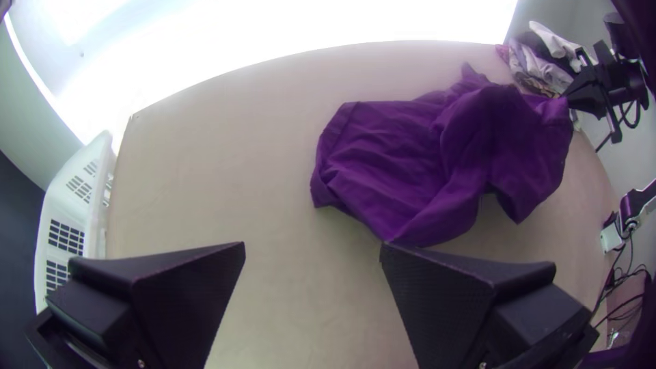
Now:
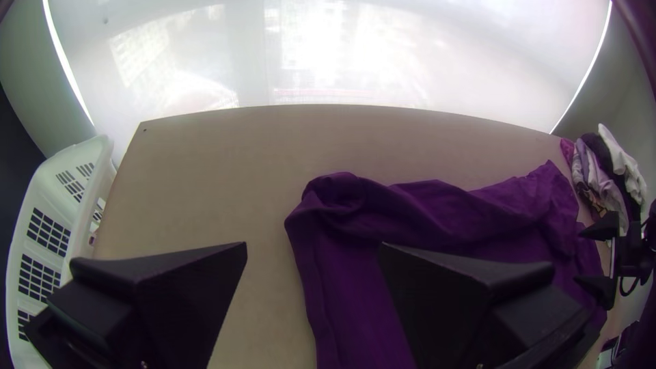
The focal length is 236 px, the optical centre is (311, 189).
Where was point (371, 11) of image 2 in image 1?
out of view
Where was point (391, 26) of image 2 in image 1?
out of view
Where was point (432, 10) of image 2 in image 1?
out of view
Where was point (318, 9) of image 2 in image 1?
out of view
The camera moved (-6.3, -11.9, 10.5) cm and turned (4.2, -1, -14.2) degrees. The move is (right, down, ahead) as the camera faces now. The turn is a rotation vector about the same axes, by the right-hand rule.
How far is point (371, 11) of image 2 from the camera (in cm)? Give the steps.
Same point in image 1: out of view, so can't triangulate
Depth by eye: about 38.9 cm
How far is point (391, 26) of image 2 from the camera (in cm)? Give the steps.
Same point in image 1: out of view, so can't triangulate
Depth by eye: about 41.7 cm
